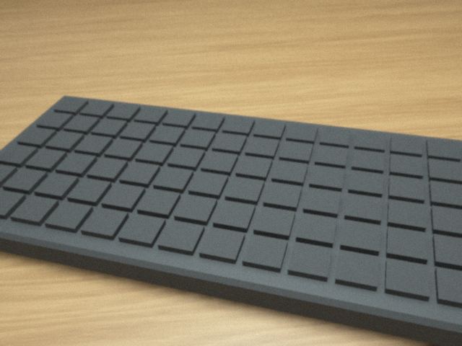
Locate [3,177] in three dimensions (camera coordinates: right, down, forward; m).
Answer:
(-0.120, 0.002, 0.246)

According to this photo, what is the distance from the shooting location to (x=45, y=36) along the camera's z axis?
453 millimetres

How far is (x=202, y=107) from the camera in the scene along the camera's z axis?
331mm

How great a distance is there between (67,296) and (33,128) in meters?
0.124

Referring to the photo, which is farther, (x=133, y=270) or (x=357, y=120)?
(x=357, y=120)

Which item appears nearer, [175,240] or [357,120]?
[175,240]

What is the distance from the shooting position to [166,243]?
0.203m

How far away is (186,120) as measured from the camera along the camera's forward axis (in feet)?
0.933

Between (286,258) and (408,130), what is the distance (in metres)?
0.147

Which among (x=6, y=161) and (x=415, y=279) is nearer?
(x=415, y=279)

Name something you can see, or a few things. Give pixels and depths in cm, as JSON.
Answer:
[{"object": "keyboard", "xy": [245, 211], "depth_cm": 21.7}]

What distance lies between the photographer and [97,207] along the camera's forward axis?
22.3 centimetres

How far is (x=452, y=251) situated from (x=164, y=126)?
0.169 m

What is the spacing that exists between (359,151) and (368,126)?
5.7 cm

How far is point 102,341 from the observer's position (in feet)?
0.608

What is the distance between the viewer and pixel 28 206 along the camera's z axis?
0.743 ft

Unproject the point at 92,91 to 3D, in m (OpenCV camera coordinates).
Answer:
(-0.105, -0.062, 0.356)

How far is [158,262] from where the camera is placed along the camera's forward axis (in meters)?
0.199
